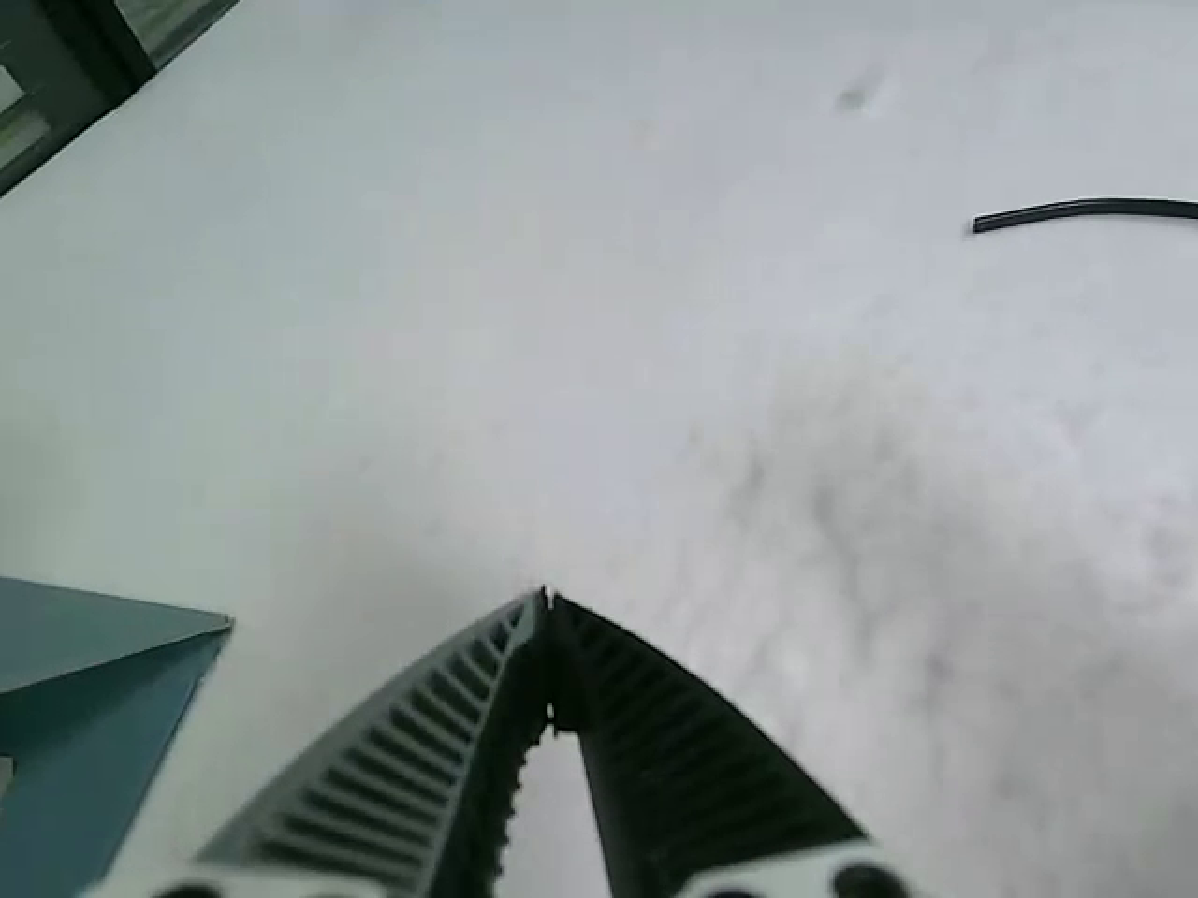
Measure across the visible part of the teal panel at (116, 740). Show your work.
Real size ≈ 6.2 cm
Opposite edges: (116, 597), (116, 855)
Apparent size = 855 − 597 = 258 px
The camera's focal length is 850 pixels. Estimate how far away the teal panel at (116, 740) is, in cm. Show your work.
Depth = focal length × real size / apparent size = 850 × 6.2 / 258 = 20.4 cm
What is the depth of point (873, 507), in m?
0.205
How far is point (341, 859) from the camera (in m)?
0.078
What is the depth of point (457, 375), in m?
0.243
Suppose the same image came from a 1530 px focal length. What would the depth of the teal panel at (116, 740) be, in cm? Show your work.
Depth = focal length × real size / apparent size = 1530 × 6.2 / 258 = 36.8 cm
